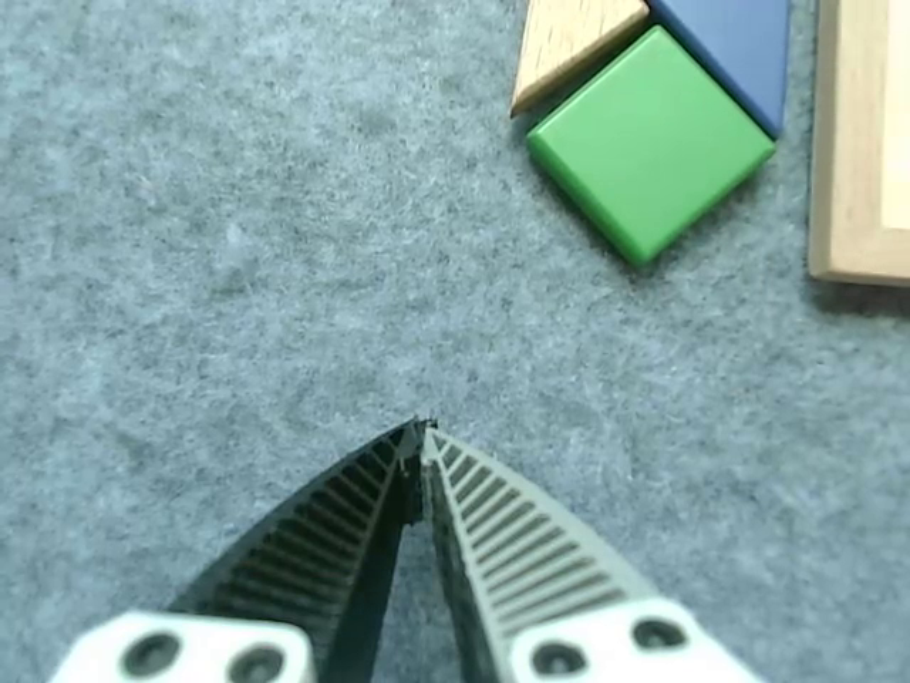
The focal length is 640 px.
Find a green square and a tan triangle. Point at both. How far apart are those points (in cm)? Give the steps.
Green square: at (649, 145), depth ≈ 12.7 cm
Tan triangle: at (566, 32), depth ≈ 12.9 cm
Offset in the image plane ≈ 2.8 cm
Depth offset = 12.9 - 12.7 = 0.2 cm
Total distance = √(offset in the image plane² + depth offset²) = √(2.8² + 0.2²) = 2.8 cm
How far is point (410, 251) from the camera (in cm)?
13.6
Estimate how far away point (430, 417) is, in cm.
13.3
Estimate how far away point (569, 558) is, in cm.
8.6
